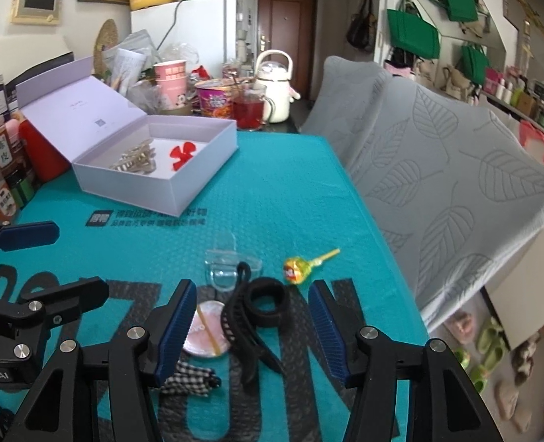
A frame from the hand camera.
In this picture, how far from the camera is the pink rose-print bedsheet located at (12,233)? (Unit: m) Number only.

Pink rose-print bedsheet not visible

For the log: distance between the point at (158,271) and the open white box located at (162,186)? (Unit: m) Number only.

0.106

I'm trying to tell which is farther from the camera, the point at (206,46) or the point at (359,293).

point at (206,46)

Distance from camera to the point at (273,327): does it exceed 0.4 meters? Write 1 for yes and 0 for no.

0

